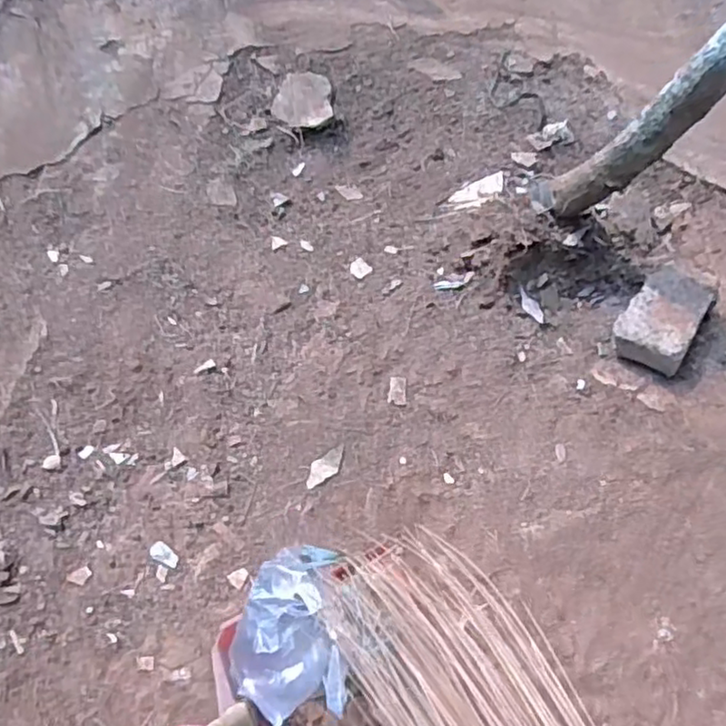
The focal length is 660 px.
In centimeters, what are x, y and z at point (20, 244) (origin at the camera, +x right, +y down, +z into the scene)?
(-64.3, -22.2, 123.1)

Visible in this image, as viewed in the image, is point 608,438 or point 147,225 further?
point 147,225

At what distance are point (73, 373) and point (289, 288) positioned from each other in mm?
401

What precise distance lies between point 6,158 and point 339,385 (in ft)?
2.690

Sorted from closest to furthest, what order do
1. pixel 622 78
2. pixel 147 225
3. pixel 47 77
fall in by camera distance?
pixel 147 225 < pixel 47 77 < pixel 622 78

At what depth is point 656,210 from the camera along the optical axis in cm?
136.6

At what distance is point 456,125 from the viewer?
147.6 centimetres

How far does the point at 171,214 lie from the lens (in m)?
1.273

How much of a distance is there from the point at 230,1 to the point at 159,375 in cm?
96.4

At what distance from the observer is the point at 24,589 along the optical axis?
972 mm

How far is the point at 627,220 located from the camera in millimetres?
1286

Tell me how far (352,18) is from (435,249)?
0.693 metres

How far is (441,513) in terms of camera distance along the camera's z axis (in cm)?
104.3

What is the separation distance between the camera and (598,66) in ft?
5.112

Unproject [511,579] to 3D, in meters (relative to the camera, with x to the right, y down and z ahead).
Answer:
(0.223, 0.326, 0.987)

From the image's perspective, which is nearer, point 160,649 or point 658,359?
point 160,649

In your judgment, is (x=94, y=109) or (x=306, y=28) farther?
(x=306, y=28)

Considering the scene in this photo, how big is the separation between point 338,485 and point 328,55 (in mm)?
1013

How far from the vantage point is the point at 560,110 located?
4.802ft

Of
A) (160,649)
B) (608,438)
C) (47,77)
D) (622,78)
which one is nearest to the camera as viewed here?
(160,649)

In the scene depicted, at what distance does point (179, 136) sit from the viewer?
135.3 cm

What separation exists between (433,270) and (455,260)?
50 millimetres

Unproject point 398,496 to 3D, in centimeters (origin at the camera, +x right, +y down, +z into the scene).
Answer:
(5.8, 21.6, 105.8)
